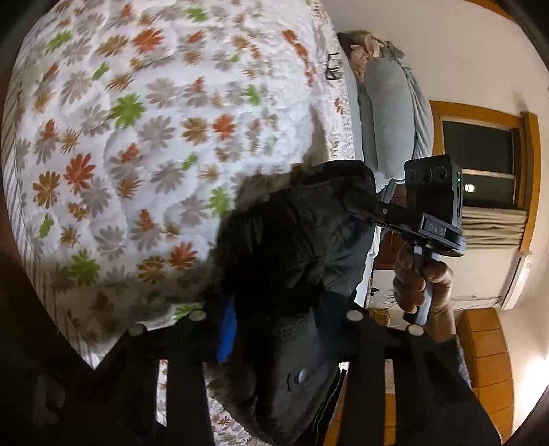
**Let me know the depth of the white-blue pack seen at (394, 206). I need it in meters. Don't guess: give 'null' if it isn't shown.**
null

**how far is it the spot at pixel (412, 266) to the spot at pixel (372, 301)
I need it in meters.**
2.621 metres.

**Work out how far the spot at pixel (211, 343) is from the camera's viewpoint. I need it in meters.**
0.062 metres.

**The flowered quilt seen at (144, 143) is how far from the camera in meters? Don't guess: give 'null' if it isn't shown.**
0.064 metres.

